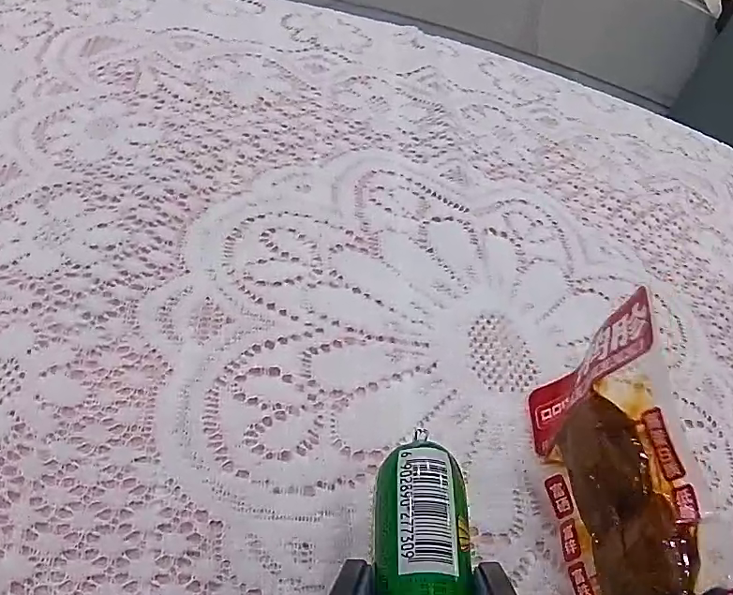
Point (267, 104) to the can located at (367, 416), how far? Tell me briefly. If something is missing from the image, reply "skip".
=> skip
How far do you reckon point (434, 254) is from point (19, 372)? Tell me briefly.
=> The distance of point (434, 254) from point (19, 372) is about 173 mm.
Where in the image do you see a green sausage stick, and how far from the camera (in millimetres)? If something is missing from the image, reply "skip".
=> (424, 510), 145 mm
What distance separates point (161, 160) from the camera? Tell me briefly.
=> The scene depth at point (161, 160) is 294 mm.
